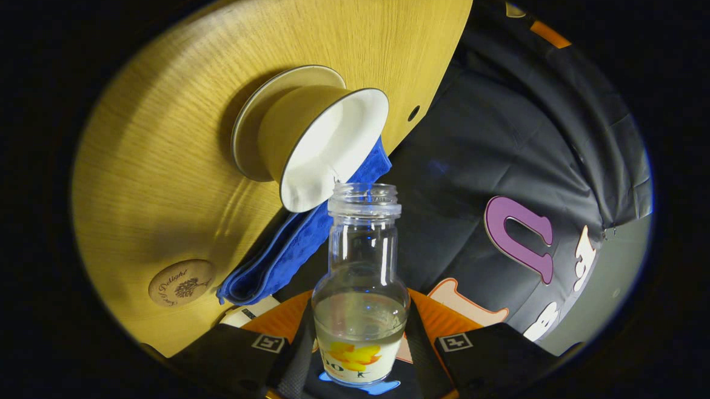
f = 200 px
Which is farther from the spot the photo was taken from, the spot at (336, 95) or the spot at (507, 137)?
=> The spot at (507, 137)
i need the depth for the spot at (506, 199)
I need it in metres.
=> About 0.459 m
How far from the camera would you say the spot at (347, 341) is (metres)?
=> About 0.078 m
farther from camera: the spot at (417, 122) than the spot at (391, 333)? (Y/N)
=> Y
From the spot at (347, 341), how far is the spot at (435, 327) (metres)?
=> About 0.048 m
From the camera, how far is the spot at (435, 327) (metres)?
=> About 0.073 m
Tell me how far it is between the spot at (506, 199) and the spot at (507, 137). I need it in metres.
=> About 0.221 m
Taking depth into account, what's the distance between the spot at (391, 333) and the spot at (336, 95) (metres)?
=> About 0.150 m
